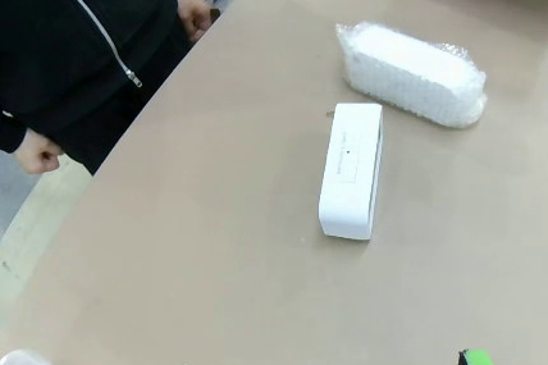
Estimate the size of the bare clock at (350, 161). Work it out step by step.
Actual span ≈ 13.9 cm
Edges: (343, 237), (357, 103)
Span in the image = √((357 - 343)² + (237 - 103)²) = 135 px
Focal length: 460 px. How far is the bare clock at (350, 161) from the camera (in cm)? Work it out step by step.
Depth = focal length × actual span / span in the image = 460 × 13.9 / 135 = 47.4 cm
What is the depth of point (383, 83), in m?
0.50
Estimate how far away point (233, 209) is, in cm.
51.8
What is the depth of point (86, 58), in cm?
58.2
